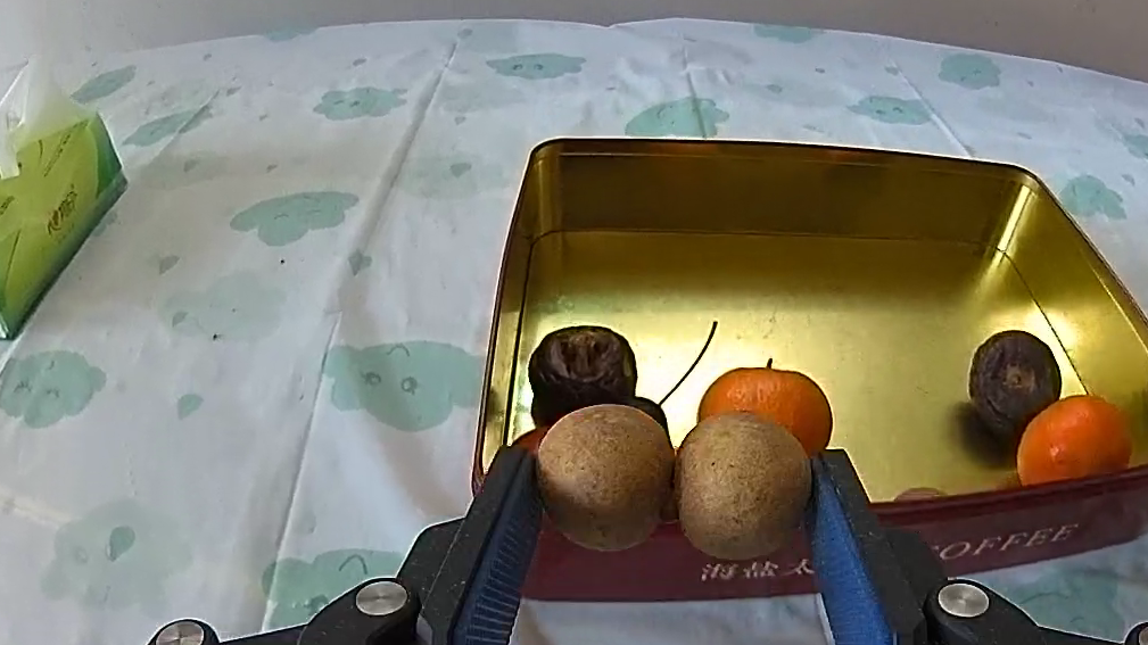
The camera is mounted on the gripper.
Cutting the photo along a vertical line between the small brown round longan-like fruit at (605, 459) and the dark wrinkled fruit at (1016, 377), which half, right or left, would the small brown round longan-like fruit at (605, 459) end up in?
left
To slide the dark wrinkled fruit at (1016, 377) away from the centre of the photo, which side of it should I push, left or right?
left
